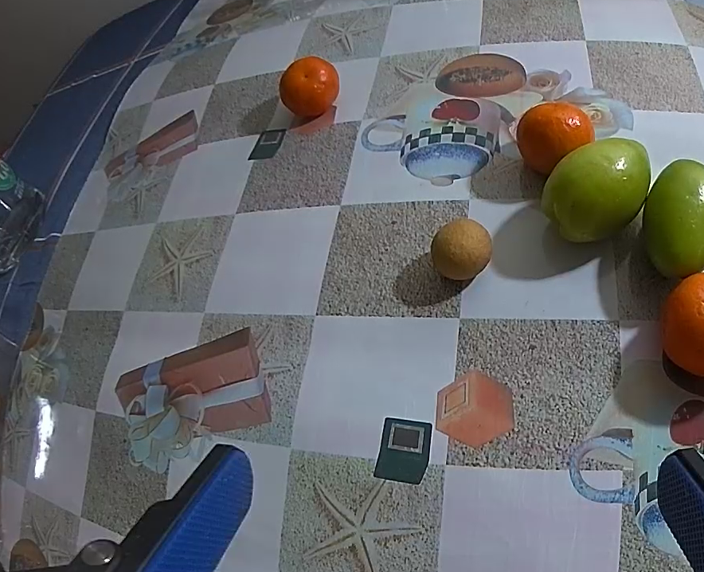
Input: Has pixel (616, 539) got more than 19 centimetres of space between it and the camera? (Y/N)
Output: N
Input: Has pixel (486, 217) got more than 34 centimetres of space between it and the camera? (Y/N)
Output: N
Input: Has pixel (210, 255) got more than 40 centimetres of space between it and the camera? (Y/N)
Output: N
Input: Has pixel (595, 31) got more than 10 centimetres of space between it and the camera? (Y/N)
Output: Y
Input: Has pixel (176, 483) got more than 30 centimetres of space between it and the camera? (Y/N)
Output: N
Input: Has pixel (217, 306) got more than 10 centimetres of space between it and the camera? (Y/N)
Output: Y
